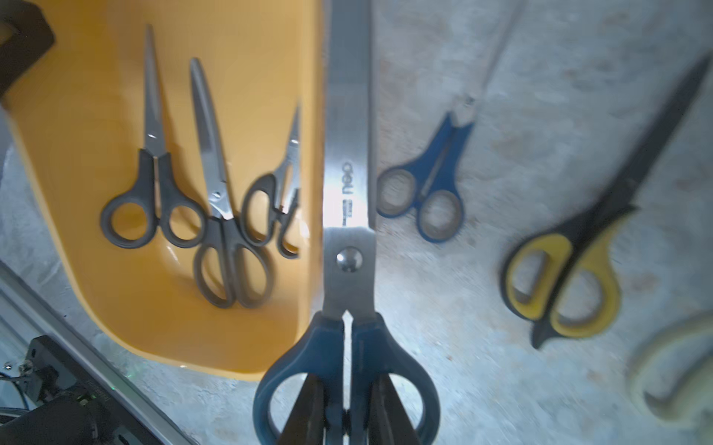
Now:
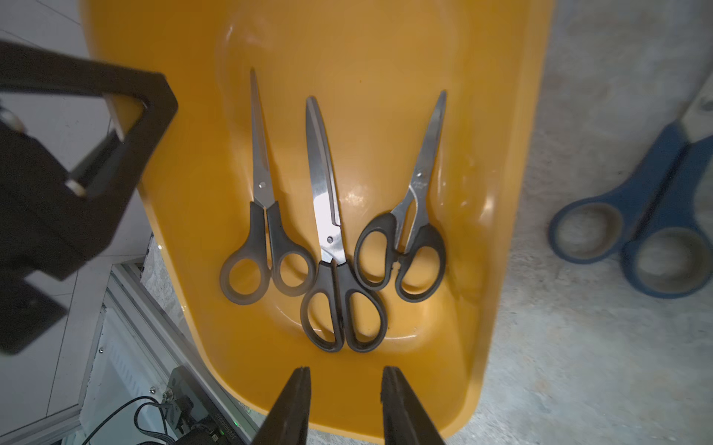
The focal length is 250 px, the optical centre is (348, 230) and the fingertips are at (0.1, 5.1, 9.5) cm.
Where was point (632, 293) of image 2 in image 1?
[421, 241]
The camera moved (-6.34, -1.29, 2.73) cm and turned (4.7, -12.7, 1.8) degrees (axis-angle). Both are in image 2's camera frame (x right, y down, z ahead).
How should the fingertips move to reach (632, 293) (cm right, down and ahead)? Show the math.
Match in image 1: (421, 241)
Lens distortion: small
With the camera's turn undone = (421, 241) rotated by (-4.7, 12.7, -1.8) degrees = (488, 260)
Disparity in x = 488 - 632 = -144 px
Pixels from centre = 488 - 348 = 140 px
Depth = (focal length × move right - pixels from centre × move ahead) / disparity = (250 × (-6.34) - 140 × 2.73) / (-144) = (-1585 - 382.2) / (-144) = -1967.2 / (-144) = 13.7 cm
Right of the camera ≈ 15.6 cm
Down from the camera ≈ 3.2 cm
Offset = (right, down, depth) - fingertips = (15.6, 3.2, 13.7) - (0.1, 5.1, 9.5) = (15.5, -1.9, 4.2) cm
Would closing now pinch that exact spot? no
